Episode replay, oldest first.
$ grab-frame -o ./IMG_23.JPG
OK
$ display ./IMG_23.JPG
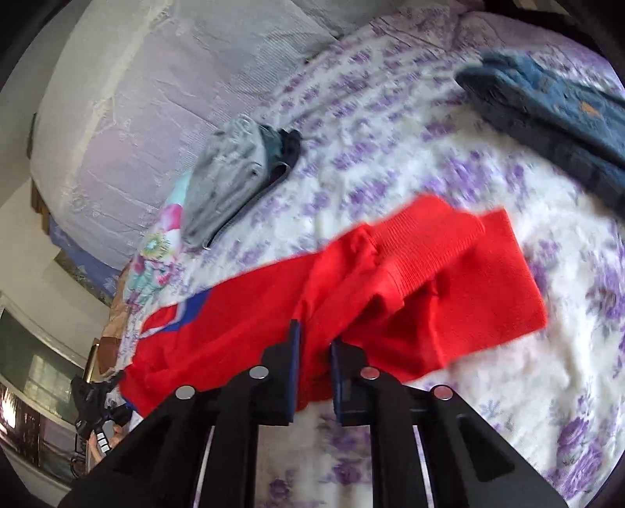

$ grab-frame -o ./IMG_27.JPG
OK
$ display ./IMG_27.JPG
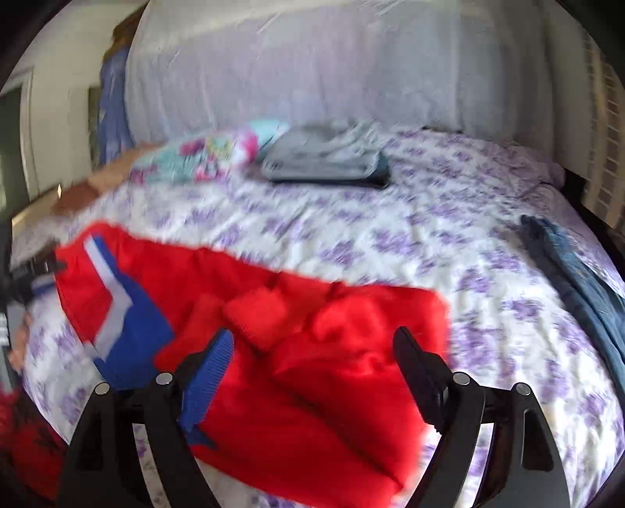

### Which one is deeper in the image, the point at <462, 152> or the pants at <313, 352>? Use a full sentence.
Of the two, the pants at <313, 352> and the point at <462, 152>, the farther is the point at <462, 152>.

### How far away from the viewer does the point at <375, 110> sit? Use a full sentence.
In camera coordinates, the point at <375, 110> has a depth of 653 mm.

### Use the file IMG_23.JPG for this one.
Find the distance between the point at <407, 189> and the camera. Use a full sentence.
The depth at the point at <407, 189> is 179 mm.

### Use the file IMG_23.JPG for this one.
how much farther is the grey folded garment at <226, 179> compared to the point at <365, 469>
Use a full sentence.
The extra depth of the grey folded garment at <226, 179> over the point at <365, 469> is 280 mm.

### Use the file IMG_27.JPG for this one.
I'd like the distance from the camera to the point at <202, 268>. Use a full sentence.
From the lens, the point at <202, 268> is about 234 mm away.

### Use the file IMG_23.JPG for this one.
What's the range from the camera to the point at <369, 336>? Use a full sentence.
Relative to the camera, the point at <369, 336> sits at a depth of 115 mm.

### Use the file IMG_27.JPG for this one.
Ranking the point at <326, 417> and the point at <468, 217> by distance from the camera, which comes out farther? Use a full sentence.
Of the point at <326, 417> and the point at <468, 217>, the camera is farther from the point at <468, 217>.

